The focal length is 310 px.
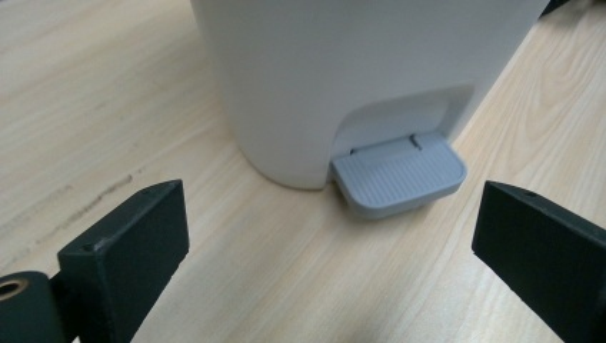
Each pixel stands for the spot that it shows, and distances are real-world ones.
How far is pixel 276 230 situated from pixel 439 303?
0.307 ft

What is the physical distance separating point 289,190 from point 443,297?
0.104m

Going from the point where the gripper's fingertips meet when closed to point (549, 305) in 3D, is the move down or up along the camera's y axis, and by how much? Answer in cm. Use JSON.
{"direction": "down", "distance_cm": 2.2}

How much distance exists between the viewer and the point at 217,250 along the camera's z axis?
17.4cm

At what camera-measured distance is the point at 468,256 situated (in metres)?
0.170

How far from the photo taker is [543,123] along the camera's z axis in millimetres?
231

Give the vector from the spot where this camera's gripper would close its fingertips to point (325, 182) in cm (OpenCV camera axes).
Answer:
(0.4, -0.1, 7.6)

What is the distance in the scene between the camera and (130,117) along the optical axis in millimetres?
236

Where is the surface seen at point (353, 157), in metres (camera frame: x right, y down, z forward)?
(0.028, -0.008, 0.174)

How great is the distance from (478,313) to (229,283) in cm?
12.7

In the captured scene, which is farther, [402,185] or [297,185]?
[297,185]

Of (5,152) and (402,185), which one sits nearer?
(402,185)

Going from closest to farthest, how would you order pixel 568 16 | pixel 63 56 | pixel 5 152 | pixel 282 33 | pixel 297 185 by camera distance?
pixel 282 33
pixel 297 185
pixel 5 152
pixel 63 56
pixel 568 16

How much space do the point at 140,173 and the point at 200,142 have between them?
0.044 metres

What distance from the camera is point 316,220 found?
0.184 m

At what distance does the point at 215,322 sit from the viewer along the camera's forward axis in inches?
5.98

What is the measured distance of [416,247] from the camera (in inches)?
6.83

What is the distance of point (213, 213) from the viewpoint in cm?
18.7

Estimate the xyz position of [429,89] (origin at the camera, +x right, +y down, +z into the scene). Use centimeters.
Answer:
(5.7, -3.7, 13.9)

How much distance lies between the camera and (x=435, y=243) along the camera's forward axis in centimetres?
17.5

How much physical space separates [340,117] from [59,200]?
183 millimetres

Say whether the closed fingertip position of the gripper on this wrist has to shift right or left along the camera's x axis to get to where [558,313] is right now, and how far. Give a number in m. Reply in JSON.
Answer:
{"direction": "right", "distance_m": 0.044}

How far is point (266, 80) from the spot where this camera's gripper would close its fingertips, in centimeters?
5.5

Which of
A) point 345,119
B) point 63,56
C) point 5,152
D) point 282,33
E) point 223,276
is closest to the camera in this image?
point 282,33

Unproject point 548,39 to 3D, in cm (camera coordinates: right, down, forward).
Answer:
(23.7, -12.9, 29.8)

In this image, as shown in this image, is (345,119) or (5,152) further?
(5,152)

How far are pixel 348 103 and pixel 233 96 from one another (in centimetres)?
5.9
